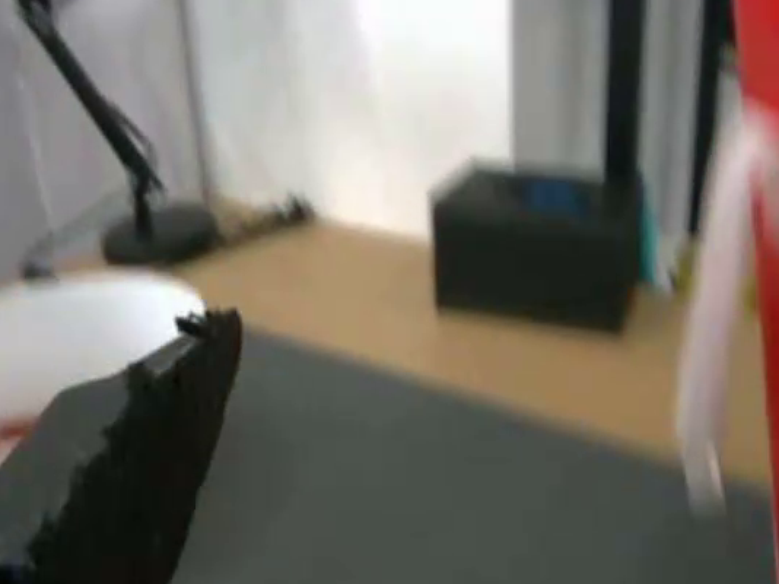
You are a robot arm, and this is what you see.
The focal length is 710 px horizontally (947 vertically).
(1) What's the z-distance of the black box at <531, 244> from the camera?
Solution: Around 70.8 cm.
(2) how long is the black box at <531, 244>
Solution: Roughly 21.0 cm.
